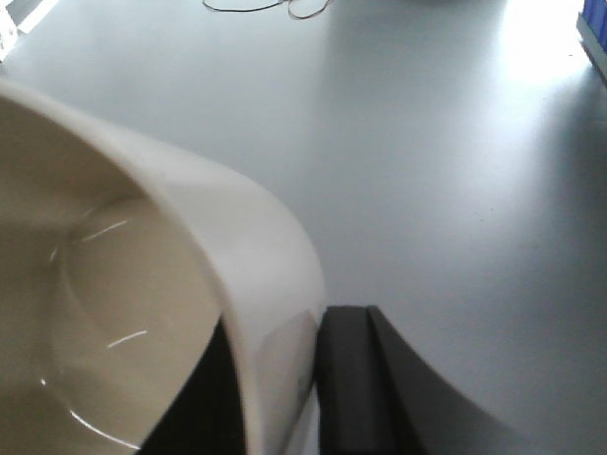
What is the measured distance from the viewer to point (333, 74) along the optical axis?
2.041 metres

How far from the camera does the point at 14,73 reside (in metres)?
2.236

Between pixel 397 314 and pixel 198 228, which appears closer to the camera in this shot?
pixel 198 228

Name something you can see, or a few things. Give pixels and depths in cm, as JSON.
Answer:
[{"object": "floor", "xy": [428, 157], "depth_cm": 164.6}, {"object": "white bin", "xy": [133, 284], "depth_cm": 16.3}]

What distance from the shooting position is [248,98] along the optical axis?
1.973 metres

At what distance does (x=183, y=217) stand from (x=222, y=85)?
2.082 metres

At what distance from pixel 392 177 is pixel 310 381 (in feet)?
5.027

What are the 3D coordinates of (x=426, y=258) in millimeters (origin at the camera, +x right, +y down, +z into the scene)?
(339, 86, 1366)

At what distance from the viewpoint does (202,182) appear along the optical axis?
10.3 cm

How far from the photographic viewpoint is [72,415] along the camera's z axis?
0.524ft

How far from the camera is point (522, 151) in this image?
1.628 m

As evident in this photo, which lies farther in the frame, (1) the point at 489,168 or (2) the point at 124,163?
(1) the point at 489,168

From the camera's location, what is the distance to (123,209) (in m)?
0.160

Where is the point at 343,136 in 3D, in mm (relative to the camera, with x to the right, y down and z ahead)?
(146, -331, 1763)

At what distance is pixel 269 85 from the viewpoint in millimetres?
2023

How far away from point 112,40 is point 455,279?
2012 mm

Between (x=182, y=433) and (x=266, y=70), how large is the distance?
2.161 metres

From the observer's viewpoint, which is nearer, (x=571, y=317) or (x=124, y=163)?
(x=124, y=163)
